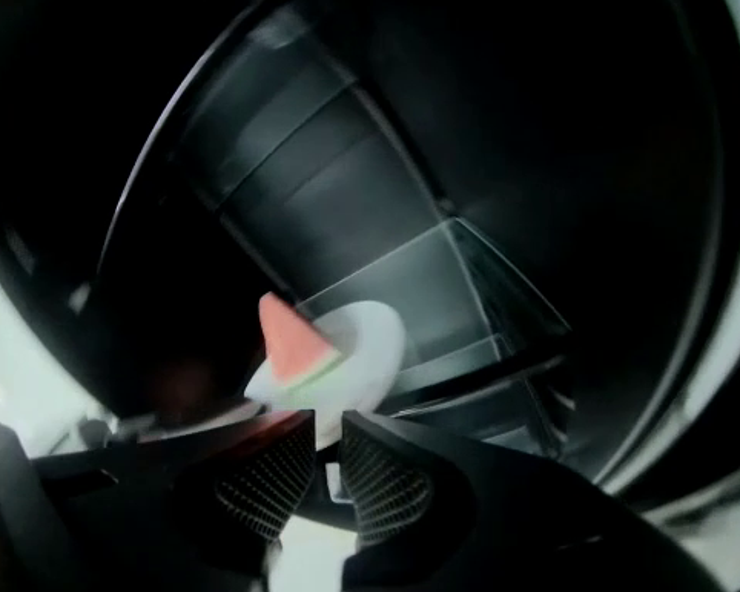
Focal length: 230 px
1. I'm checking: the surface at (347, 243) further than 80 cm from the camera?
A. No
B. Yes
A. No
